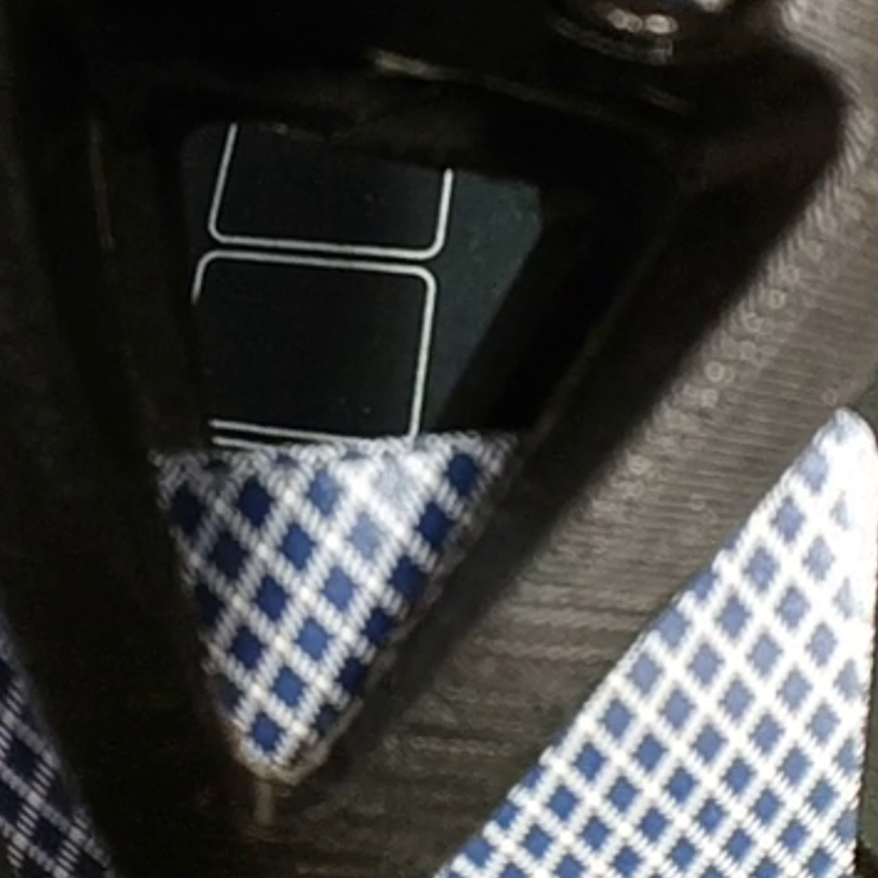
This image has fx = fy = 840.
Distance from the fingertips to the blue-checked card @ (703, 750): 0.050 m.
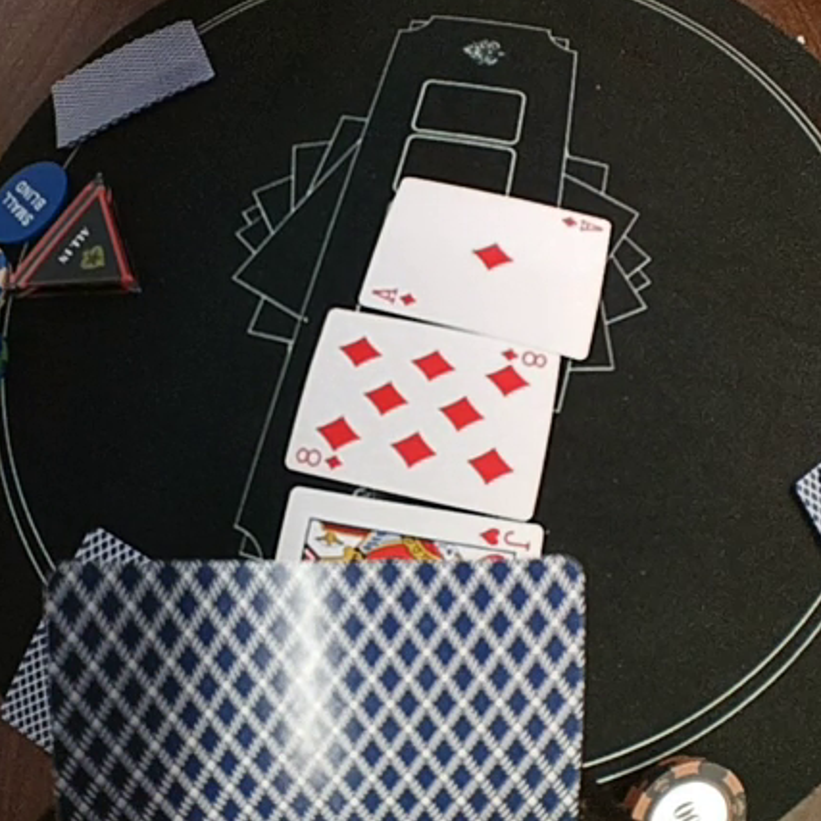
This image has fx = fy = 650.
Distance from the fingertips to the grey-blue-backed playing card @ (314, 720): 0.040 m.
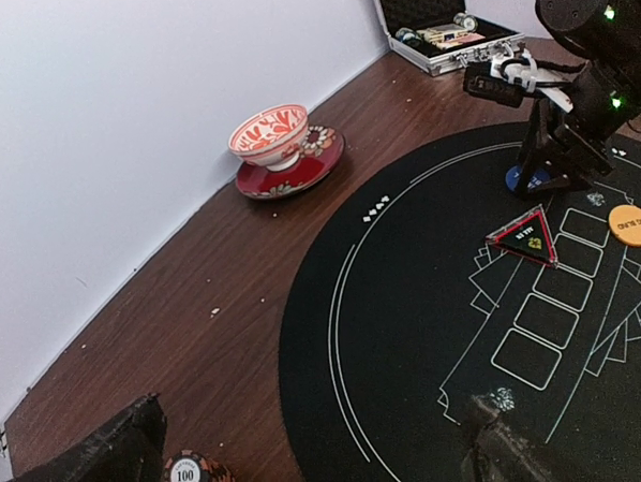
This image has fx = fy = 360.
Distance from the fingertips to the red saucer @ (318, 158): 0.415 m.
